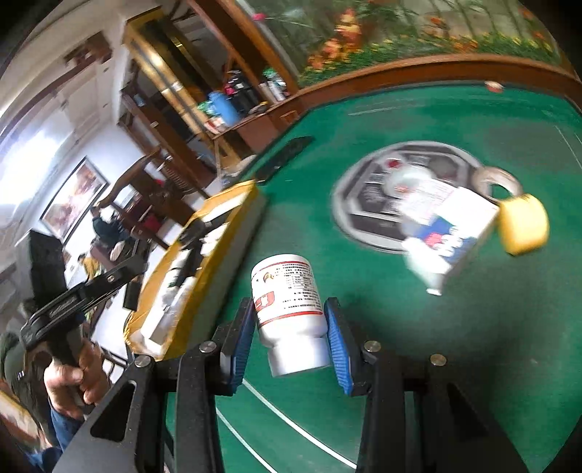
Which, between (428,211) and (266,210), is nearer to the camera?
(428,211)

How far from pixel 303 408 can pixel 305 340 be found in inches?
3.31

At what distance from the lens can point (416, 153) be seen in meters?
0.245

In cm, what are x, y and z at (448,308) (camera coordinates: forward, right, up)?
(12.5, 11.2, -4.5)

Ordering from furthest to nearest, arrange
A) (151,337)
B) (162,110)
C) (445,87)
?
(162,110) → (445,87) → (151,337)

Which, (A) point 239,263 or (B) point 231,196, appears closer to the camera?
(A) point 239,263

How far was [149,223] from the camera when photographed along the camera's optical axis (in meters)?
3.444

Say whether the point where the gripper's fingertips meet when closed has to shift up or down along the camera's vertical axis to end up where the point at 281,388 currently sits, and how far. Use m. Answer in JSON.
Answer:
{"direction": "down", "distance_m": 0.078}

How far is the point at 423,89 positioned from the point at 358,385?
1.964 ft

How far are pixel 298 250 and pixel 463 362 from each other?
19.6cm

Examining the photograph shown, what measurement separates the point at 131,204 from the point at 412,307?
4.476 m

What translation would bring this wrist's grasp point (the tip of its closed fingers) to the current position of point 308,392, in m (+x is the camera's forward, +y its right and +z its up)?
(0.011, 0.013, -0.074)

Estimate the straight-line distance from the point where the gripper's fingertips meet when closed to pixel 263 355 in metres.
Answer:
0.085

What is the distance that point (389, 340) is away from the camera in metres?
0.137

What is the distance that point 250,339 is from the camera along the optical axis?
0.098 m

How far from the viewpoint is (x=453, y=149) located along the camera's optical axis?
0.690 feet

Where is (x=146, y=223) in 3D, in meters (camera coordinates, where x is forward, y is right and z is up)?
(3.406, -2.566, 0.377)

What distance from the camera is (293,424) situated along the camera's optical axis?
0.415ft

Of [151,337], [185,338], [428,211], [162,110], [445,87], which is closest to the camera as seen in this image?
[428,211]

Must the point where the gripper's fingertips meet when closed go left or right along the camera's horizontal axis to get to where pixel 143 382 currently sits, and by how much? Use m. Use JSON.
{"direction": "left", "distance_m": 0.050}

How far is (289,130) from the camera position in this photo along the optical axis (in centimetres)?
58.3

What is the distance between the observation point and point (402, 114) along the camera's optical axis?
0.332 metres

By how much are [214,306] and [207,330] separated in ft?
0.093

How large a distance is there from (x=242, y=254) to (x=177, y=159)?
12.328 ft

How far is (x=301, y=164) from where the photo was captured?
1.272 feet

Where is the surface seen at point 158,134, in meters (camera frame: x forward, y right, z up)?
(2.889, -2.175, 1.821)
